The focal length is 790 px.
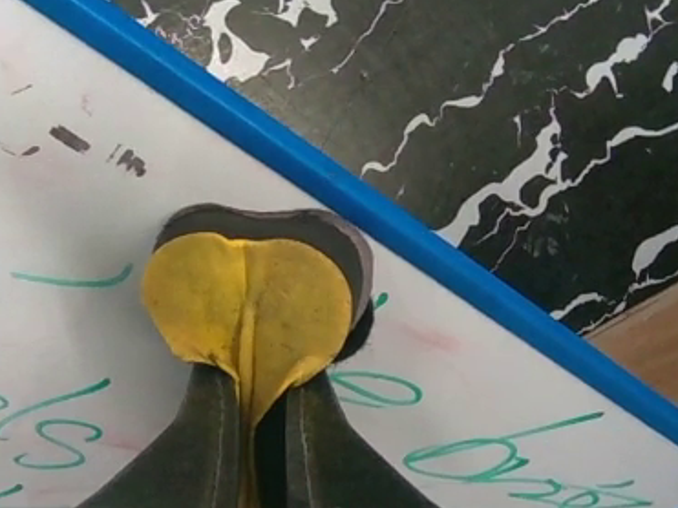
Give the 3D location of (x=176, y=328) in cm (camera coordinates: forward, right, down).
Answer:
(12.3, -2.6, 1.2)

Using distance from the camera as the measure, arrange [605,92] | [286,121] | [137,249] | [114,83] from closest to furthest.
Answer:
[114,83] → [137,249] → [286,121] → [605,92]

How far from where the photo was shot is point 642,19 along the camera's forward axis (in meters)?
0.303

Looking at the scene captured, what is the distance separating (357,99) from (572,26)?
0.085 metres

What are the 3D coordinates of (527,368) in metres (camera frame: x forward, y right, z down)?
(0.161, 0.037, 0.023)

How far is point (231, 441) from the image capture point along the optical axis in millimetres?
100

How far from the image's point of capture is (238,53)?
271 millimetres

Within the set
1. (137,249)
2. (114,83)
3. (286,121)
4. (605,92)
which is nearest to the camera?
(114,83)

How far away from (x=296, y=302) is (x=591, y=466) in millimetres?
97

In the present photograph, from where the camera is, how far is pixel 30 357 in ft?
0.521

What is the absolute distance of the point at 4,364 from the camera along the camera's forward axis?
6.31 inches

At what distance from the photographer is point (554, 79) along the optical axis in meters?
0.297

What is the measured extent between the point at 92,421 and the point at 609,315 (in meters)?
0.210

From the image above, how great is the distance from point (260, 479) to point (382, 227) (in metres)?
0.050

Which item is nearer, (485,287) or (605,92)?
(485,287)

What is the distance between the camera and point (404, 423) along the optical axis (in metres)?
0.172

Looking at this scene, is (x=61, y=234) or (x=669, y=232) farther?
(x=669, y=232)

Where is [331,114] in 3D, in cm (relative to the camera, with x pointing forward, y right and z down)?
(28.0, -0.3, -4.9)

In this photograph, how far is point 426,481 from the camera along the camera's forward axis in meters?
0.186

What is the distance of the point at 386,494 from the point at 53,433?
4.57 inches

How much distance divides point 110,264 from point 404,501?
0.080m

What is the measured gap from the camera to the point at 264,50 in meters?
0.273

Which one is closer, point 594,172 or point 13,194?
point 13,194
